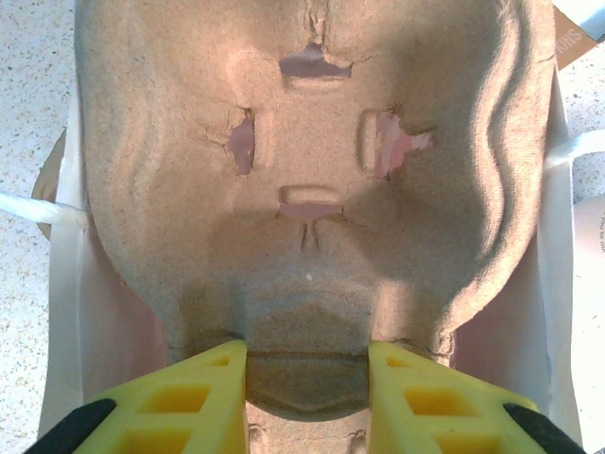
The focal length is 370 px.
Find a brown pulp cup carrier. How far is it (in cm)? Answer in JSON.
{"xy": [312, 142], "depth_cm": 11.8}
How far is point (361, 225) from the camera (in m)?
0.116
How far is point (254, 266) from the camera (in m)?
0.094
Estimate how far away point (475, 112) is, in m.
0.083
